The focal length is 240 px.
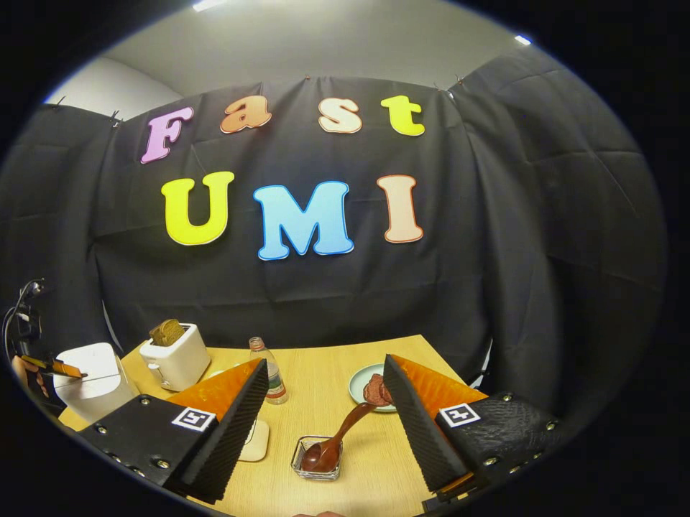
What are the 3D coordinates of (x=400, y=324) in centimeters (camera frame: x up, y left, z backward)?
(-29.7, -22.8, -88.5)

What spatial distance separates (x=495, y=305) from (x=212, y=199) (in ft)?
3.909

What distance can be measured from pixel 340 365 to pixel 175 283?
711 millimetres

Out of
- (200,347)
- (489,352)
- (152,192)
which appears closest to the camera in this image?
(200,347)

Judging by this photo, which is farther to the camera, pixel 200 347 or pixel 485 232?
pixel 485 232

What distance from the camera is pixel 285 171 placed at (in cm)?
80.1

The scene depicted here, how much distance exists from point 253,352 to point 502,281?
0.878 metres

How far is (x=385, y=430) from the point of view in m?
0.359

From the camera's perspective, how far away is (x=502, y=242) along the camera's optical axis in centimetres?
76.3

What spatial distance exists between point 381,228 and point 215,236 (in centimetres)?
62.0

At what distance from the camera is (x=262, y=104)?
30.03 inches

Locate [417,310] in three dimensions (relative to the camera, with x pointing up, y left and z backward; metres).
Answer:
(-0.238, -0.300, -0.895)

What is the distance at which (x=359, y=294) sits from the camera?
2.797 ft

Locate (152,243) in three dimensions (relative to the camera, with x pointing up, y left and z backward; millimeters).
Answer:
(73, 768, -694)

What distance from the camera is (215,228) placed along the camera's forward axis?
0.755 meters

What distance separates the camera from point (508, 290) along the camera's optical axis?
2.387 ft

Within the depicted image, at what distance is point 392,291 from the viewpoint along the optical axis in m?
0.873

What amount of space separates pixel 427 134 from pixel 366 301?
0.887m

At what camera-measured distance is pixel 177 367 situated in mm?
435

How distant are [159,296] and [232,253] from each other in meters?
0.406

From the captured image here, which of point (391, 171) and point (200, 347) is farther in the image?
point (391, 171)

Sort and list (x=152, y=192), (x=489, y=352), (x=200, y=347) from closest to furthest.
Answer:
(x=200, y=347)
(x=152, y=192)
(x=489, y=352)
